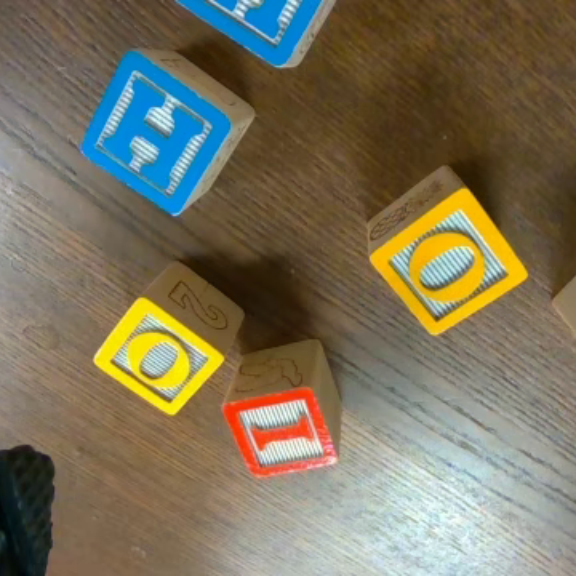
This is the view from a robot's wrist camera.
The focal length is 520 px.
If the items were listed from top to bottom as they appear in the image, would the yellow-faced cube seen at (444, 258) come before the red-faced cube seen at (284, 407)?

yes

If the yellow-faced cube seen at (444, 258)'s image x-coordinate (increasing rightward) were mistakenly reported using the red-faced cube seen at (284, 407)'s, would the value be too large or too small?

too small

If someone named the wrong side of the red-faced cube seen at (284, 407) for the yellow-faced cube seen at (444, 258) from the camera's view, which side would the error say: left or right?

left

